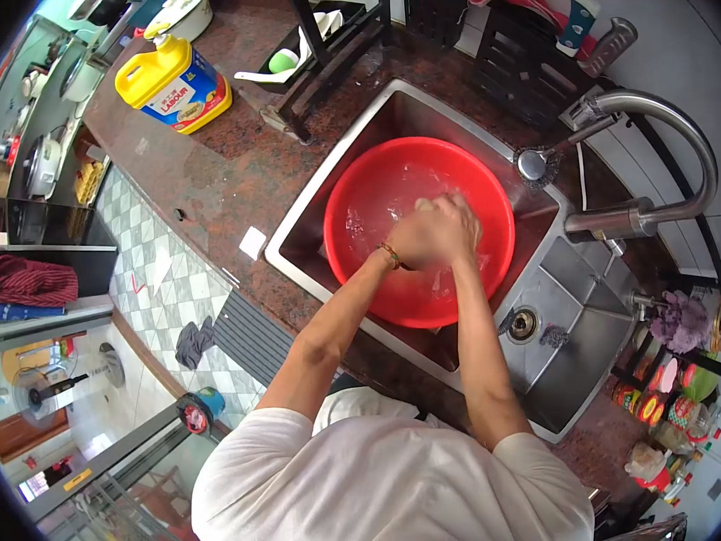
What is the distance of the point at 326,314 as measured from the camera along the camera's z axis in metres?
0.392

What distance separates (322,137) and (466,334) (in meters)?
0.412

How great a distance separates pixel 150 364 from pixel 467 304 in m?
2.056

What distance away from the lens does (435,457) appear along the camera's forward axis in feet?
0.746

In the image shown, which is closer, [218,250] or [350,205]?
[218,250]

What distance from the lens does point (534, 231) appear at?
0.539 metres

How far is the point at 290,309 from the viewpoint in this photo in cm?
47.8

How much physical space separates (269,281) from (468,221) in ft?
1.145

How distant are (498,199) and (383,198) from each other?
0.253 metres

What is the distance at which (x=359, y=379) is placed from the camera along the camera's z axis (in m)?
0.470

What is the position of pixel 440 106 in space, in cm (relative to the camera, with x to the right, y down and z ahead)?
(14.2, -30.0, 43.1)

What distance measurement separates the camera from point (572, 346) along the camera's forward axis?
584mm

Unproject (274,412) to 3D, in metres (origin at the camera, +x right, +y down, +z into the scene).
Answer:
(-0.089, 0.143, 0.246)

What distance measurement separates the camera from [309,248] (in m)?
0.636

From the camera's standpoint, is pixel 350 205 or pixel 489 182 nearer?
pixel 489 182

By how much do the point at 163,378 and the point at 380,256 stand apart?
6.212ft

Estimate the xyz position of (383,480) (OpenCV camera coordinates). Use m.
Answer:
(0.017, 0.185, 0.193)

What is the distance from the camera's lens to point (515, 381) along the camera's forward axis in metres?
0.667

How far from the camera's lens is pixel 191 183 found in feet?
1.624

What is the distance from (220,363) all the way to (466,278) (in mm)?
1486
